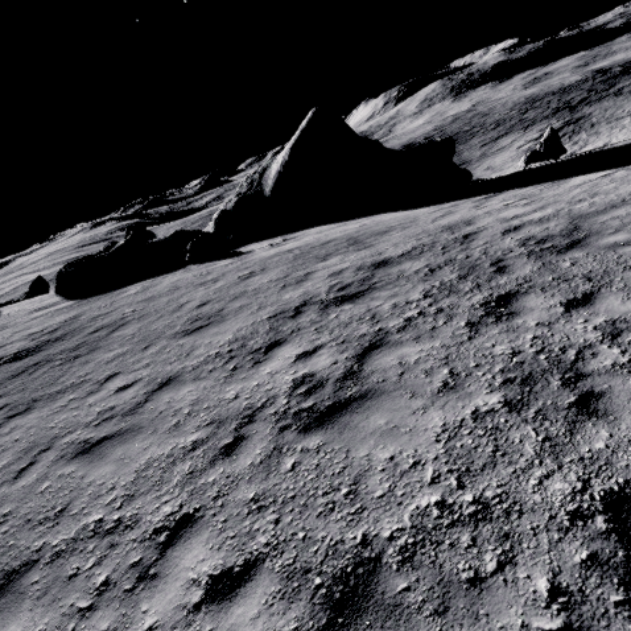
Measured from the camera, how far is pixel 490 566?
3352 mm

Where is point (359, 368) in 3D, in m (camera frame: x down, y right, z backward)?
(0.81, 0.64, -6.49)

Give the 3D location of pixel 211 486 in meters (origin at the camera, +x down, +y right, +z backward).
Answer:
(2.10, -1.28, -5.07)

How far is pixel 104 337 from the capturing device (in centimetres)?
1240

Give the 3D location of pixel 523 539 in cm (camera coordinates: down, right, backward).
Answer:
(176, 161, -348)

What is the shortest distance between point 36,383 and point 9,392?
80 cm

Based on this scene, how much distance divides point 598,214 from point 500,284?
133 inches

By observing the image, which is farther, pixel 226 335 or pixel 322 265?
pixel 322 265

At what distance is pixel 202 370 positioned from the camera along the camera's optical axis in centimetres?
816

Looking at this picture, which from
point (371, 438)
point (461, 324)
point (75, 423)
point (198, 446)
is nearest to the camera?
point (371, 438)

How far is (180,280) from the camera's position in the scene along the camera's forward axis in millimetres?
16396

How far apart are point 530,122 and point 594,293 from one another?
58161mm

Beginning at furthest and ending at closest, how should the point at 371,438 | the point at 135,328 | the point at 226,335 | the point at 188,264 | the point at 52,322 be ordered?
the point at 188,264 → the point at 52,322 → the point at 135,328 → the point at 226,335 → the point at 371,438

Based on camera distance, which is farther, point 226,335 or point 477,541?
point 226,335

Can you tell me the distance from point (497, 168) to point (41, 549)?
47.5 m

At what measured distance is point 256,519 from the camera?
14.5 ft

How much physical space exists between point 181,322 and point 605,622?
406 inches

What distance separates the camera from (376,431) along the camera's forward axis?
511 cm

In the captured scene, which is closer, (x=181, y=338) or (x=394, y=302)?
(x=394, y=302)

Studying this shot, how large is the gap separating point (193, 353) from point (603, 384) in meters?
7.21

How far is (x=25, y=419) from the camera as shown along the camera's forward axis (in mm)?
8734

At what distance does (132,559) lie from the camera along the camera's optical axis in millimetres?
4401

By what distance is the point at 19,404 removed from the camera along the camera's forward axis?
9.63 m
